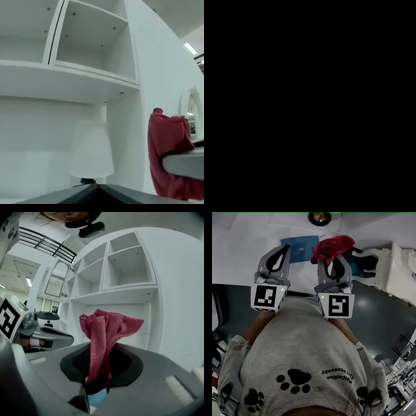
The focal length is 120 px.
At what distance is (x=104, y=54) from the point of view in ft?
2.038

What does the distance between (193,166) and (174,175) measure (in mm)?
24

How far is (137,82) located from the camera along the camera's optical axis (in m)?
0.366

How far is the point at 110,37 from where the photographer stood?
54.0 cm

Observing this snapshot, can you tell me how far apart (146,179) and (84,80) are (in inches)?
13.71

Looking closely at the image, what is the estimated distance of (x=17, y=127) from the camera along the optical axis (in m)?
0.381

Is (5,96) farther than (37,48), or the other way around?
(37,48)

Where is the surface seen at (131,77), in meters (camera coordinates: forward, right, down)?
(0.396, 0.099, -0.086)

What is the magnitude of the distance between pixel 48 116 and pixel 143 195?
45.7cm

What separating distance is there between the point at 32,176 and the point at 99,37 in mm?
681

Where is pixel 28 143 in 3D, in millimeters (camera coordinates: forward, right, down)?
(385, -290, 151)

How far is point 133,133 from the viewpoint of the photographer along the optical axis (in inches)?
14.41

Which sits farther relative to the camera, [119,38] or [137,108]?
[119,38]

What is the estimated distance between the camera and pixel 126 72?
43.0 cm

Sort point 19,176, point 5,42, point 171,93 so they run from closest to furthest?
point 19,176, point 5,42, point 171,93

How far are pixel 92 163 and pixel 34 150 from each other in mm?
266

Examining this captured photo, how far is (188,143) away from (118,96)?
0.333 m

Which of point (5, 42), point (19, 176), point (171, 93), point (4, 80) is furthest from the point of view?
point (171, 93)

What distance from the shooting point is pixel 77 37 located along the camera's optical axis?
0.532 meters

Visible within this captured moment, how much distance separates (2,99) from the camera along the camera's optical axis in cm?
37.8

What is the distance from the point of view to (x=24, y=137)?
0.383m

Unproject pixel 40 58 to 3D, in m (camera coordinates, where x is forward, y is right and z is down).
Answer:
(0.483, -0.265, -0.203)

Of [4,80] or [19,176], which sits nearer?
[4,80]
